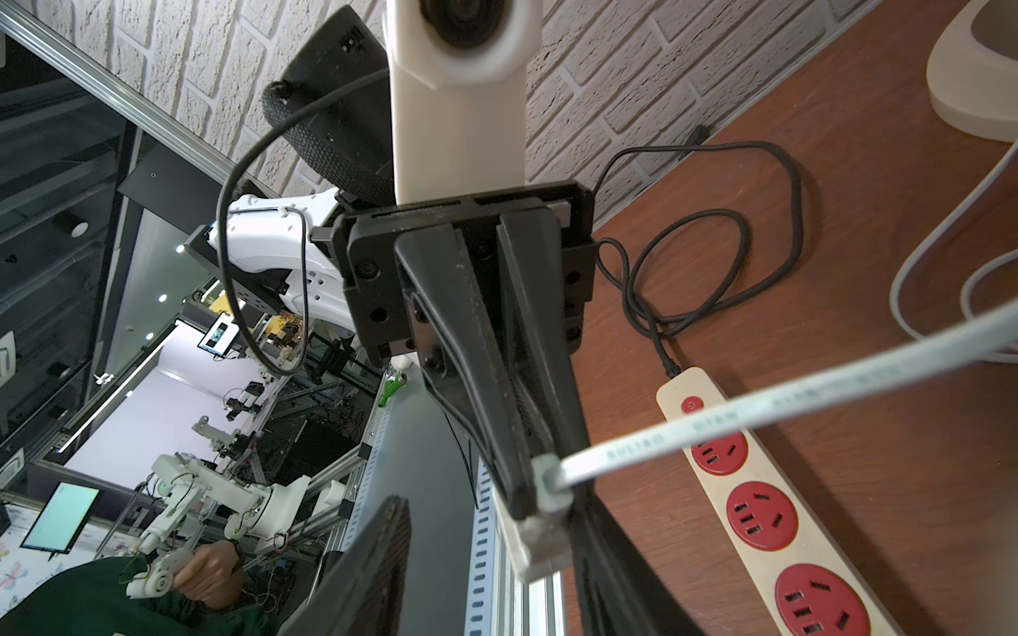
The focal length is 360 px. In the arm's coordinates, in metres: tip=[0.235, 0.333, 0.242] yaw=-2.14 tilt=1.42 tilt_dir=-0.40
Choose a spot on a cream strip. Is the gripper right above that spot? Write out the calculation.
Cream strip: at (717, 496)
Going straight down, the gripper lands at: (515, 525)
Gap right in the image ≈ -0.006 m (measured parallel to the ground, though from here the point appears right of the landing spot)
Gap up in the image ≈ 0.073 m
Image right, in the arm's axes = (cos(yaw), sin(yaw)) = (cos(-2.14), sin(-2.14)) = (-0.539, -0.842)
Image up, in the arm's axes = (-sin(yaw), cos(yaw)) = (0.842, -0.539)
Move = gap right · image right + gap up · image up = -0.006 · (-0.539, -0.842) + 0.073 · (0.842, -0.539) = (0.065, -0.034) m
Goal = tip + move = (0.235, 0.333) + (0.065, -0.034) = (0.300, 0.299) m
Length of the move = √(0.065² + (-0.034)²) = 0.073 m
Lined up (within 0.02 m)? 0.073 ≥ 0.02, so no
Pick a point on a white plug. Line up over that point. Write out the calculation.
White plug: at (536, 541)
Going straight down, the gripper lands at: (515, 525)
Gap right in the image ≈ 0.006 m
Gap up in the image ≈ -0.006 m
Image right, in the arm's axes = (cos(yaw), sin(yaw)) = (cos(-2.14), sin(-2.14)) = (-0.539, -0.842)
Image up, in the arm's axes = (-sin(yaw), cos(yaw)) = (0.842, -0.539)
Move = gap right · image right + gap up · image up = 0.006 · (-0.539, -0.842) + (-0.006) · (0.842, -0.539) = (-0.008, -0.002) m
Goal = tip + move = (0.235, 0.333) + (-0.008, -0.002) = (0.227, 0.331) m
Length of the move = √((-0.008)² + (-0.002)²) = 0.008 m
Already lined up (within 0.02 m)? 0.008 < 0.02, so yes
